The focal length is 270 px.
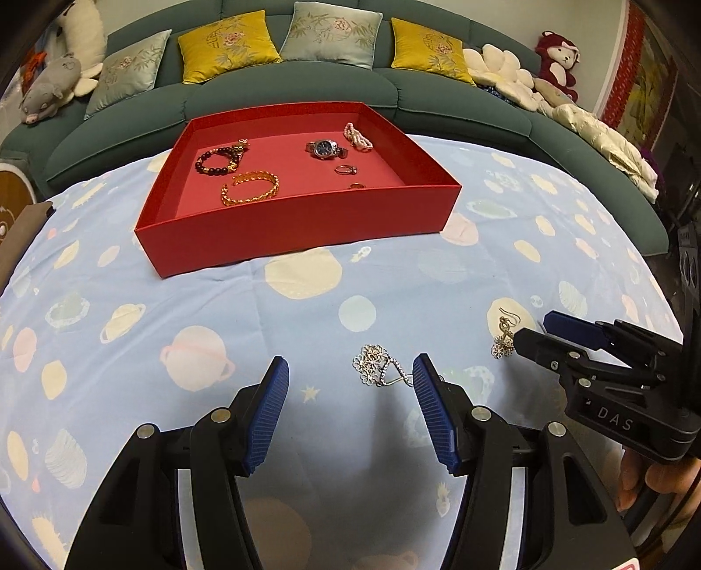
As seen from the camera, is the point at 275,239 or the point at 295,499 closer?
the point at 295,499

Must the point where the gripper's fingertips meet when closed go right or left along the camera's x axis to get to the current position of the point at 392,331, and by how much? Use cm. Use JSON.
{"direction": "right", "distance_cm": 2.6}

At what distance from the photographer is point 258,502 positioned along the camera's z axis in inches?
4.00

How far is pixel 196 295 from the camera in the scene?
0.166 m

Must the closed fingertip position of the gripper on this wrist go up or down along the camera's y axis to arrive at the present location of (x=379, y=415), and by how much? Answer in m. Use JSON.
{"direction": "down", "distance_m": 0.031}

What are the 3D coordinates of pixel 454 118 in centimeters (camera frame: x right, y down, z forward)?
(37.7, -64.8, 79.2)

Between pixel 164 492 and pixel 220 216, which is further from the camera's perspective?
pixel 220 216

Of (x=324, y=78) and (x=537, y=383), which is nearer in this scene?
(x=537, y=383)

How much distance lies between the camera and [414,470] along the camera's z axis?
12.0 centimetres

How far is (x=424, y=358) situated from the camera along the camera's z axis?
113 millimetres

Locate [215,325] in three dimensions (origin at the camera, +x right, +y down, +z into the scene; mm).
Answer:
(-86, 20, 156)

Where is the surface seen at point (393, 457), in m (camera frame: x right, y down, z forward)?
(0.022, 0.086, 0.124)

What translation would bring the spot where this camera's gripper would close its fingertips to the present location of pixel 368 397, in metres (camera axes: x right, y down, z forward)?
(0.009, 0.022, 0.012)

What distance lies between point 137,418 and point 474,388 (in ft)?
0.686

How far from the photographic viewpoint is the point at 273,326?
0.529 feet

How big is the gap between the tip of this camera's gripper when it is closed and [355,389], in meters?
0.023

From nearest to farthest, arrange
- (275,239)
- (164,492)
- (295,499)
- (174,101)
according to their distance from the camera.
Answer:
(164,492), (295,499), (275,239), (174,101)

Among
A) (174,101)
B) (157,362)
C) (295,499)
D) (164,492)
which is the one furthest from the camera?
(174,101)

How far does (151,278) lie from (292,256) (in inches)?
4.60

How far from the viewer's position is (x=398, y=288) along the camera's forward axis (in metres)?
0.189

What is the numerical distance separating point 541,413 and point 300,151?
35.8 centimetres

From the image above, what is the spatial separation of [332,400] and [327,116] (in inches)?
13.97

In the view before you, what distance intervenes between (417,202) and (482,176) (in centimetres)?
20.7

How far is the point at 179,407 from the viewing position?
0.403 ft

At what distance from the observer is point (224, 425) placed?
70 millimetres

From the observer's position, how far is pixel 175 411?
0.121 m

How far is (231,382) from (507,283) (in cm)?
22.1
